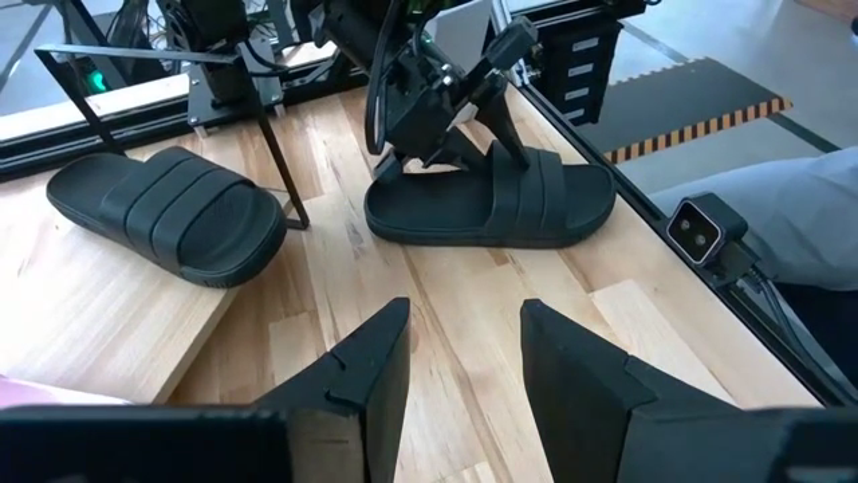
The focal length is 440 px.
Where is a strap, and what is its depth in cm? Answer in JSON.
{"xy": [219, 180], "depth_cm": 36.9}
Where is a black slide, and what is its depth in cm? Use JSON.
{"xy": [174, 207], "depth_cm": 34.5}
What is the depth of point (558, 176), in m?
0.398
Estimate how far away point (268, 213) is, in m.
0.368
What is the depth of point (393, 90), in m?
0.358
